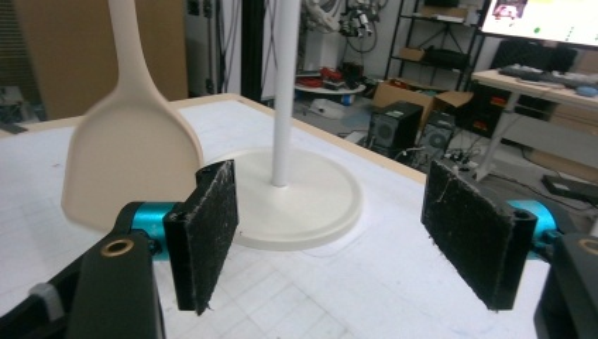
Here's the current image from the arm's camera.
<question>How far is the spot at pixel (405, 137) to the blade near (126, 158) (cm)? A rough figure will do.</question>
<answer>~174 cm</answer>
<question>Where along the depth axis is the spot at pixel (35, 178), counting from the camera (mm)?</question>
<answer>~361 mm</answer>
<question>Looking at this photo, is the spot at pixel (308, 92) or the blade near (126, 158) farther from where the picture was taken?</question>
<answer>the spot at pixel (308, 92)</answer>
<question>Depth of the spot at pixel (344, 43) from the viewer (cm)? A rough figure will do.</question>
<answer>~324 cm</answer>
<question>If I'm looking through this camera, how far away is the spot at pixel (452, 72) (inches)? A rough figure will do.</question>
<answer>~113 in</answer>
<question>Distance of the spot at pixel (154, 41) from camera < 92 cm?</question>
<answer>no</answer>
